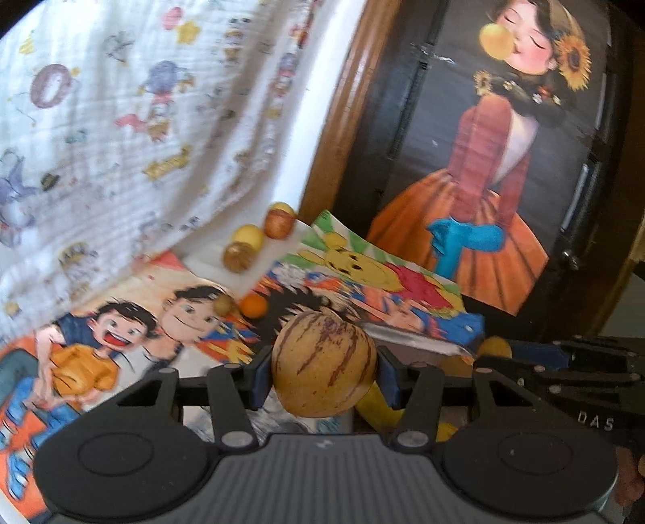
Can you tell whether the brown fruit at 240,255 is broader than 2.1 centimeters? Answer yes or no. yes
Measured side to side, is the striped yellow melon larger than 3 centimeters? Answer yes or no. yes
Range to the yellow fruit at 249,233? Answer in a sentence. The yellow fruit at 249,233 is at a depth of 47.8 centimeters.
